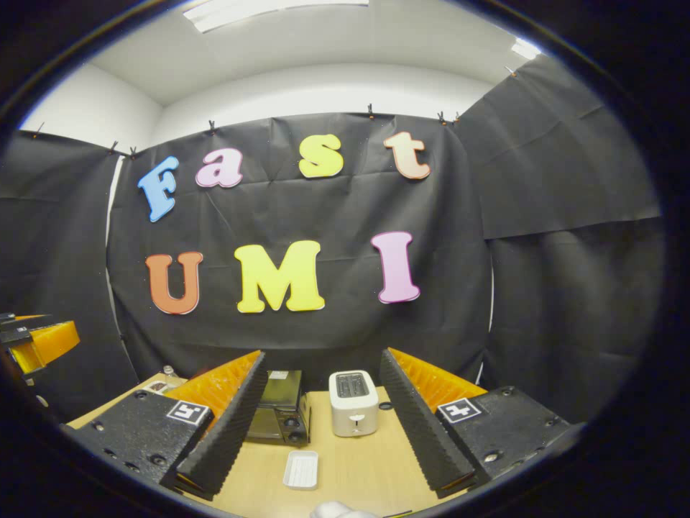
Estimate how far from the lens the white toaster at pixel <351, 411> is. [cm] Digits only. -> 45
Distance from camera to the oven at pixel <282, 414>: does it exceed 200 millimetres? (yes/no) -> Yes
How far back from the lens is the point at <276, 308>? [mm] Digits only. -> 866
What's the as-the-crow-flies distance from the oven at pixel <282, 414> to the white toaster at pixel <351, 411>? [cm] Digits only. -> 17
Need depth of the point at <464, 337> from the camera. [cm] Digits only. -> 88
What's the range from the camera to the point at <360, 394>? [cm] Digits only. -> 51
